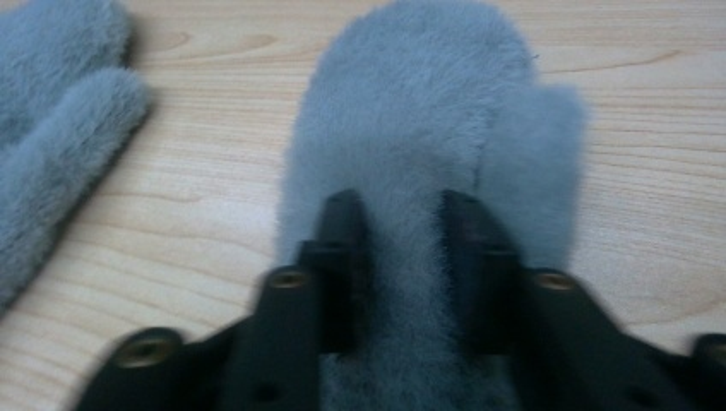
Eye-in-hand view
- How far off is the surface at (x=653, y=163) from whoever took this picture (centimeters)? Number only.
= 13.7
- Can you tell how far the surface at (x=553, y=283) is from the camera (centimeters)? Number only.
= 7.1
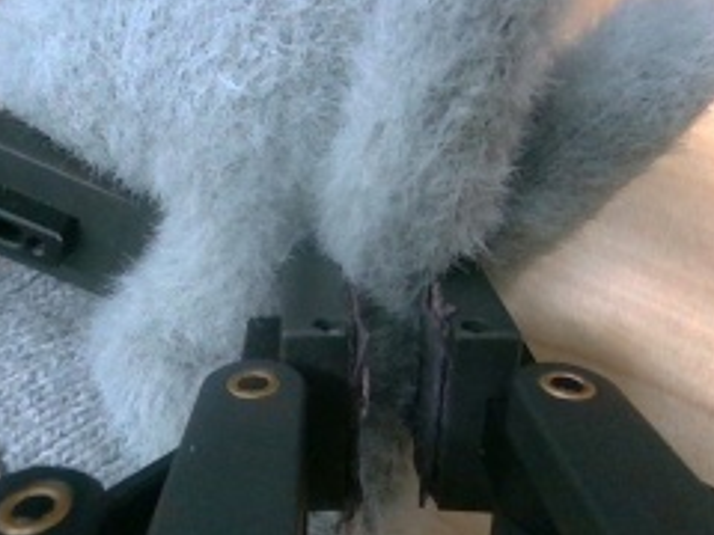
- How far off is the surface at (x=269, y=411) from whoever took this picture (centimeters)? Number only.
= 6.4
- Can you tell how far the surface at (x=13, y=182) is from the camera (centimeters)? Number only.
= 10.0
